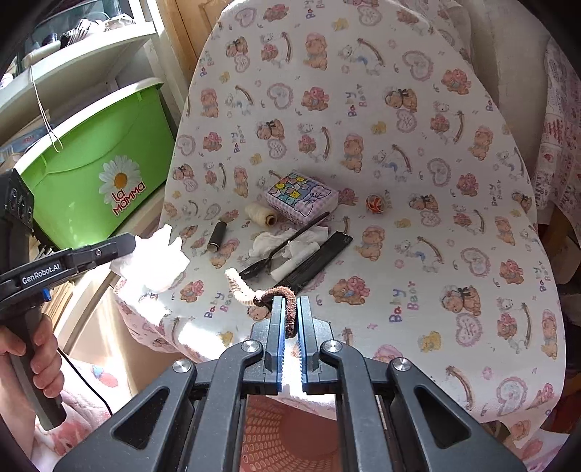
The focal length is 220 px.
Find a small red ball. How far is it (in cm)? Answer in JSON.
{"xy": [375, 204], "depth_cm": 24.2}
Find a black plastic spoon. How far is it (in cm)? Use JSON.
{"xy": [255, 267], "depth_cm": 22.3}
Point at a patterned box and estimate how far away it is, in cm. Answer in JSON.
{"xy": [301, 198], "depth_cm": 25.1}
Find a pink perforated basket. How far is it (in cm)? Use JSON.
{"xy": [287, 436], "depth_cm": 40.0}
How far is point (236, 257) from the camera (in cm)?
25.9
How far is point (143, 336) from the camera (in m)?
0.352
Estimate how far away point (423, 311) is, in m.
0.151
